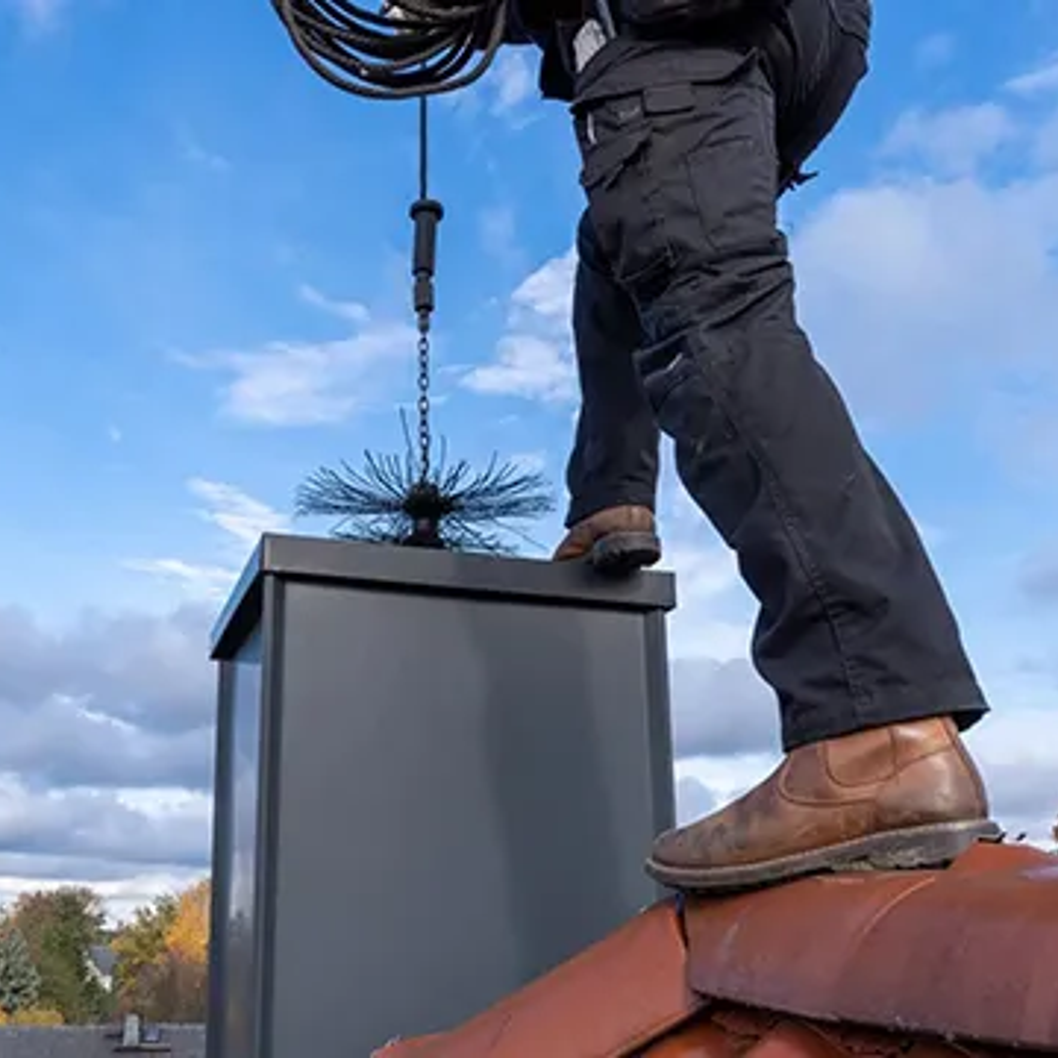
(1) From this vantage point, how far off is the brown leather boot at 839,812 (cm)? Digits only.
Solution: 147.5
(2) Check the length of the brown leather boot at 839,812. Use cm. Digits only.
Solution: 29.0
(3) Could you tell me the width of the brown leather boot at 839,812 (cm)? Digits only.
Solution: 10.8
